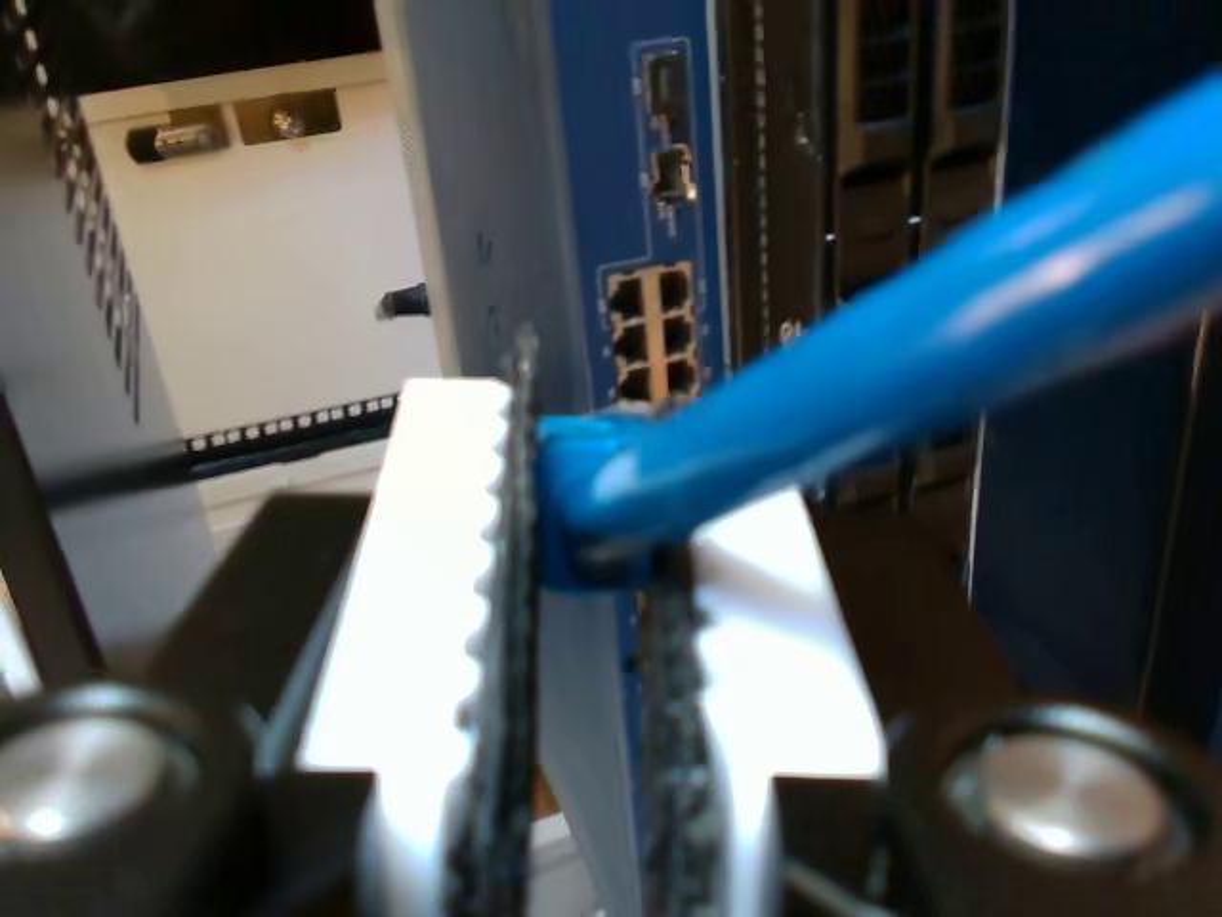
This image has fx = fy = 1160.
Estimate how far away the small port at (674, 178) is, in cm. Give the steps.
True span ≈ 1.6 cm
Edge pixels: (674, 146), (674, 203)
Span in pixels = 203 - 146 = 57 px
Distance from the camera = focal length × true span / span in pixels = 1160 × 1.6 / 57 = 32.6 cm
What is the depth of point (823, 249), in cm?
34.1
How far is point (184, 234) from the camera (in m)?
2.959
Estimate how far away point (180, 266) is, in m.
2.968
